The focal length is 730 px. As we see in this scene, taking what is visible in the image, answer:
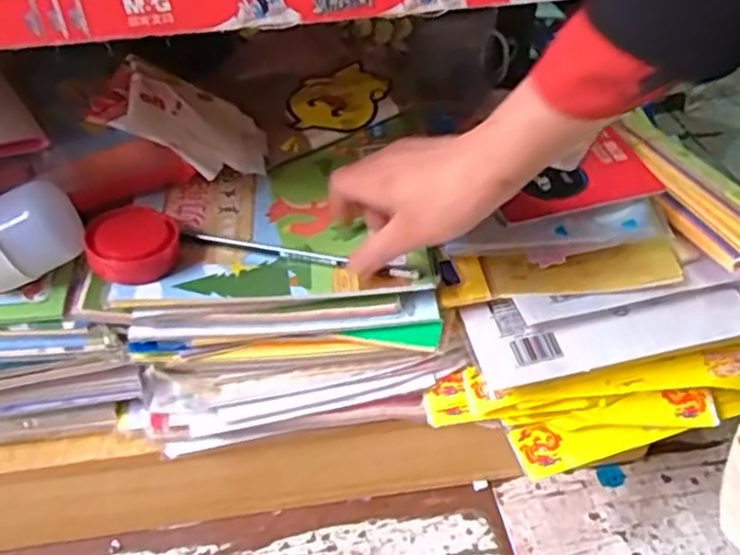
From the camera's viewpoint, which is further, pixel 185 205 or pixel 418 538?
pixel 418 538

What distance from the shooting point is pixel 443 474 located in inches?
25.89

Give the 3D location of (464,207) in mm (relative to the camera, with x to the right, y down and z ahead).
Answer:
(52, -38, 399)

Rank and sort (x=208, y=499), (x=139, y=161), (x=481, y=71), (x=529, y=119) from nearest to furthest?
1. (x=529, y=119)
2. (x=139, y=161)
3. (x=208, y=499)
4. (x=481, y=71)

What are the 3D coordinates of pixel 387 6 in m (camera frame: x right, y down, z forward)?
(0.009, -0.139, 0.376)

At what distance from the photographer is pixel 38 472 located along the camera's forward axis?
22.14 inches

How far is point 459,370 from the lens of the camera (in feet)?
1.810

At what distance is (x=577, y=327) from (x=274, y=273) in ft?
0.717

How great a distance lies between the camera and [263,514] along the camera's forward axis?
64.8cm

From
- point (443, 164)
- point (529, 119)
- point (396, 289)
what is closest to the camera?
point (529, 119)

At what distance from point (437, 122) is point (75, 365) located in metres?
0.350

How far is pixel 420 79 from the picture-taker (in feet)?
2.366

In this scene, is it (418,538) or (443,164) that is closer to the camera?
(443,164)

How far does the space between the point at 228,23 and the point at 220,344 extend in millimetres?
225

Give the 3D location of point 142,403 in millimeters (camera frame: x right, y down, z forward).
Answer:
(-170, 95, 556)

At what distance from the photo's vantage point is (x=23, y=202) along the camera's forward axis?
47.8 centimetres

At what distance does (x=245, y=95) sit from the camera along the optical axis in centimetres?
61.7

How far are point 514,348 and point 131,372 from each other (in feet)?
0.901

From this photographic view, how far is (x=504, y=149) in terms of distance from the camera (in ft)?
1.240

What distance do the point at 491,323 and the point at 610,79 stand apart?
0.236 metres

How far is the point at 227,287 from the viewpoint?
49.1 cm

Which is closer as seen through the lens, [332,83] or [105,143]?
[105,143]

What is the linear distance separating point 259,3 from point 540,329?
0.955 ft
